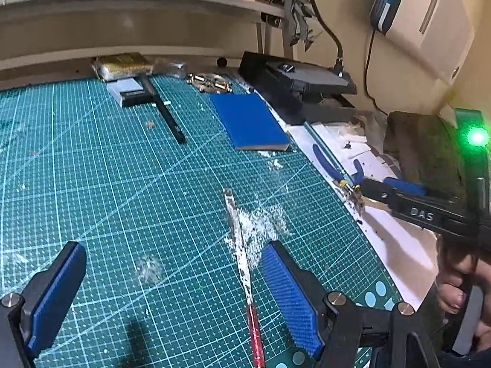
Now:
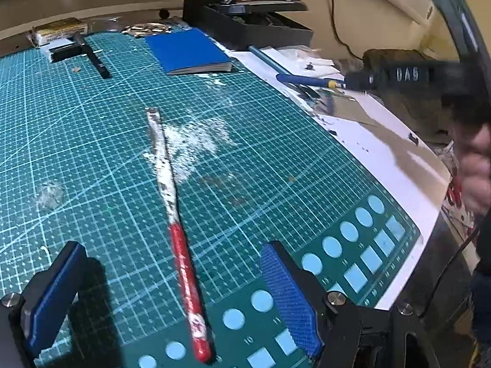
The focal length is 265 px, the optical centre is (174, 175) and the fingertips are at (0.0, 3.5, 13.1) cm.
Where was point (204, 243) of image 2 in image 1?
[267, 318]
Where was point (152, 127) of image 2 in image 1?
[229, 212]
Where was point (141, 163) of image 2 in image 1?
[223, 247]
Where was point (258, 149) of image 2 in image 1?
[306, 240]
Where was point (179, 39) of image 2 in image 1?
[245, 108]
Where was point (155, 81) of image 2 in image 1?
[225, 155]
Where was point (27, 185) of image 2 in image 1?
[126, 256]
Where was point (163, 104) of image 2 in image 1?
[235, 185]
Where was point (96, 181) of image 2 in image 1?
[188, 261]
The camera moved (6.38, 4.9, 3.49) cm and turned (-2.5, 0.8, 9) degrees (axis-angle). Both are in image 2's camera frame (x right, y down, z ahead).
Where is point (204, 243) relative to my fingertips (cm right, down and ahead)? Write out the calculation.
Same point in image 1: (267, 318)
Lens distortion: too large to triangulate
Estimated depth ≈ 13.2 cm
Right of the camera ≈ 1.6 cm
Down from the camera ≈ 3.5 cm
From the fingertips = (right, down, depth) - fingertips = (1.6, 3.5, 13.2) - (0.0, 3.5, 13.1) = (1.6, 0.0, 0.1) cm
Between the fingers? yes
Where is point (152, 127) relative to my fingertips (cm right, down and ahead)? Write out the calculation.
Same point in image 1: (229, 212)
Lens distortion: small
With the camera's turn undone = (229, 212) rotated by (2.5, -0.8, -9) degrees = (229, 192)
Disparity in x = 229 - 152 = 77 px
Pixels from centre = 229 - 174 = 55 px
Depth = (focal length · move right - pixels from centre · move ahead) / disparity = (265 · 6.38 - 55 · 3.49) / 77 = (1690.7 - 191.95) / 77 = 1498.75 / 77 = 19.5 cm
Right of the camera = (x - centre x) · depth / focal length = (152 - 174) · 19.5 / 265 = -1.6 cm
Down from the camera = (y - centre y) · depth / focal length = (127 - 175) · 19.5 / 265 = -3.5 cm
From the fingertips = (right, down, depth) - fingertips = (-1.6, -3.5, 19.5) - (0.0, 3.5, 13.1) = (-1.6, -7.0, 6.4) cm
Between the fingers? no
